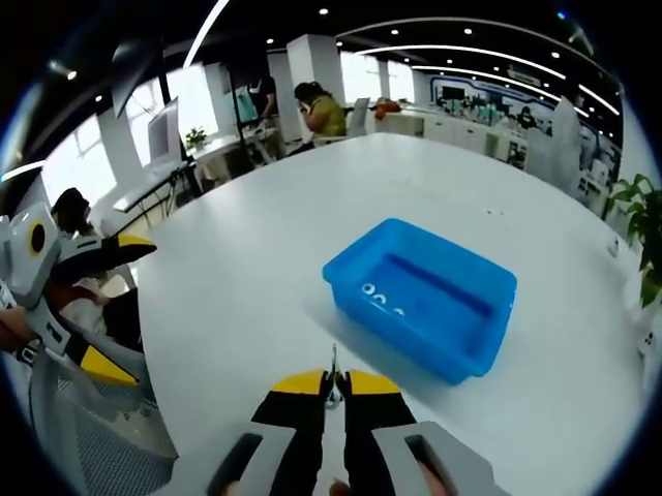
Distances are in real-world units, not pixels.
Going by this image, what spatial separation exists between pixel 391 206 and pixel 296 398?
36.9 centimetres

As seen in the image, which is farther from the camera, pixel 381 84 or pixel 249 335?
pixel 381 84

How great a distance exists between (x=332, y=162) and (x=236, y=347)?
0.573 metres

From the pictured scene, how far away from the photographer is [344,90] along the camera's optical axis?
3.900 meters

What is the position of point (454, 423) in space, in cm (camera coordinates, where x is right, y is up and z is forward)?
(10.2, -13.4, 12.7)

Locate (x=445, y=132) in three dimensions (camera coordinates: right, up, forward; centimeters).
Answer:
(126.2, 149.0, 191.5)

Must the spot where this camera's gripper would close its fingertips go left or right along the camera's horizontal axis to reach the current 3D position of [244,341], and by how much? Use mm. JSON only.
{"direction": "left", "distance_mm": 99}

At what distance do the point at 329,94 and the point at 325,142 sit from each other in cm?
44.9

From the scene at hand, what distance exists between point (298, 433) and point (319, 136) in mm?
1935

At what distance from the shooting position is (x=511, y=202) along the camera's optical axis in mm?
382

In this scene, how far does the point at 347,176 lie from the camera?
51.2 cm

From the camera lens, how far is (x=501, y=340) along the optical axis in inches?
4.95

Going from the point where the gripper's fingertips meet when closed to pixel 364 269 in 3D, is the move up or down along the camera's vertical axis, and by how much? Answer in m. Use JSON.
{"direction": "up", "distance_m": 0.056}

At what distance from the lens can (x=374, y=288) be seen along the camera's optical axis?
0.238 meters

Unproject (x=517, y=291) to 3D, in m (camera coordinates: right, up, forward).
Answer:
(0.242, -0.036, 0.211)

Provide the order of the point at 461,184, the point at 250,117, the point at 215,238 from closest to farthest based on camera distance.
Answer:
the point at 215,238 < the point at 461,184 < the point at 250,117

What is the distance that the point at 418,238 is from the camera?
235mm

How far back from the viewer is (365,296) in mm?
174

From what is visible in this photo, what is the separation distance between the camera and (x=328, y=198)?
0.425 m

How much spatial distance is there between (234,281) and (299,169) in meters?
0.436

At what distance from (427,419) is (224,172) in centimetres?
307.7

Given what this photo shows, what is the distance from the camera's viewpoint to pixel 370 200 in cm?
40.2

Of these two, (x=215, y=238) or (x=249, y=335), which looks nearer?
(x=249, y=335)

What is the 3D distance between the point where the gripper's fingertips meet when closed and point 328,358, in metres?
0.072

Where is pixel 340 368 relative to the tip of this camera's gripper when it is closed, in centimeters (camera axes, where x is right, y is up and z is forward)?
(0.2, -3.3, 5.7)

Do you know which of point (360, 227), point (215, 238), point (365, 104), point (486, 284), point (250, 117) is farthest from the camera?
point (365, 104)

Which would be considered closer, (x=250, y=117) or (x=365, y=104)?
(x=250, y=117)
